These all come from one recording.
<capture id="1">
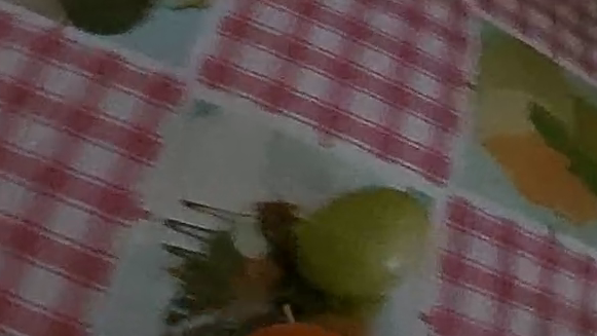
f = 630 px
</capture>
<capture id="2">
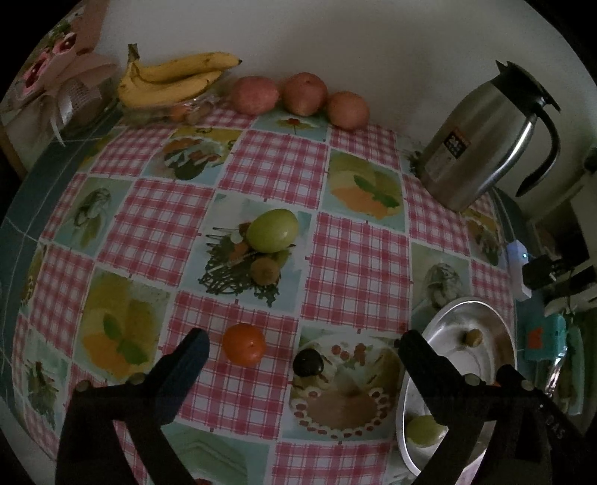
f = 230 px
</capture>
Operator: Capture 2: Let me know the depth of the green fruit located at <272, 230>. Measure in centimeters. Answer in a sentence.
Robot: Its depth is about 20.6 cm.
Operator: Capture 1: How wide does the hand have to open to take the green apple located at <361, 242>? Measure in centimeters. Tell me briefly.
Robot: Probably around 4.7 cm.
